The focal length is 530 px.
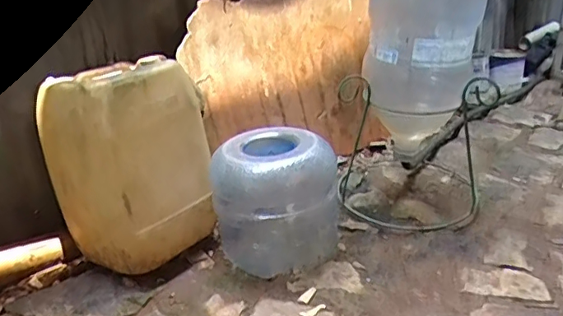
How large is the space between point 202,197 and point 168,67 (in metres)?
0.279

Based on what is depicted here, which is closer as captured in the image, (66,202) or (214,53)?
(66,202)

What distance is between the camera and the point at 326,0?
1.381m

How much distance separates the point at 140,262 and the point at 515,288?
2.400 feet

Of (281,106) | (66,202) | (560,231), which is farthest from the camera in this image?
(281,106)

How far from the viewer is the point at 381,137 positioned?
1649mm

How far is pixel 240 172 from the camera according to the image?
985mm

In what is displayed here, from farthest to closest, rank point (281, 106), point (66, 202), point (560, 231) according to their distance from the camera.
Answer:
point (281, 106)
point (560, 231)
point (66, 202)

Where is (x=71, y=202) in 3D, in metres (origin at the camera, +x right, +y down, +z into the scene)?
(-0.401, 0.085, 1.007)

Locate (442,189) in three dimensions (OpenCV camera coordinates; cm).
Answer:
(41.6, 8.2, 136.8)

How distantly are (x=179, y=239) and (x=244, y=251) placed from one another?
13.4cm

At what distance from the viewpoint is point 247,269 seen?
42.14 inches

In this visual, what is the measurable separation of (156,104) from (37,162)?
0.329m

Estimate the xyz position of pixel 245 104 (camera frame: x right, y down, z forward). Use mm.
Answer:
(-88, -130, 1299)

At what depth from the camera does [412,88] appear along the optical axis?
1089mm

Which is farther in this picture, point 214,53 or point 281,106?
point 281,106

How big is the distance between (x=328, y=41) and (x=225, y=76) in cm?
34.6

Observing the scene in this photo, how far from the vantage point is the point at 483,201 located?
1281 mm

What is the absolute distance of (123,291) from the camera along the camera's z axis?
40.45 inches

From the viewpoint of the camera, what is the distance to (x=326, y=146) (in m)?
1.040

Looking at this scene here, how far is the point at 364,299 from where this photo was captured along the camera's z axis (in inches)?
39.75

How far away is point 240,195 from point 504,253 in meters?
0.587

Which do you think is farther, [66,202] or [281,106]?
[281,106]
